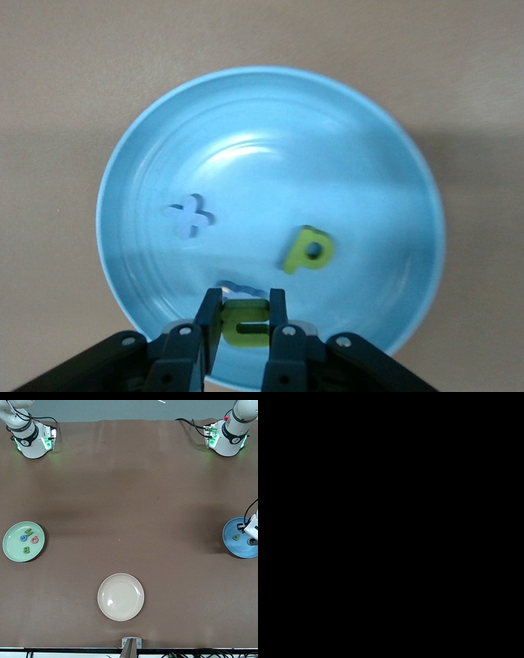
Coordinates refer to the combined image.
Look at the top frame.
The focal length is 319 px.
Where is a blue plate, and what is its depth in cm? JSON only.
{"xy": [270, 122], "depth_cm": 18.6}
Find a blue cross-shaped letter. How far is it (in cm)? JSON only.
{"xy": [191, 217], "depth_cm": 20.3}
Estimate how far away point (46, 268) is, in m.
0.24
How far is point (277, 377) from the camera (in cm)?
8.6
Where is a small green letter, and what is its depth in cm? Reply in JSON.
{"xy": [246, 322], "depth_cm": 15.2}
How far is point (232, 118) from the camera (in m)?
0.19
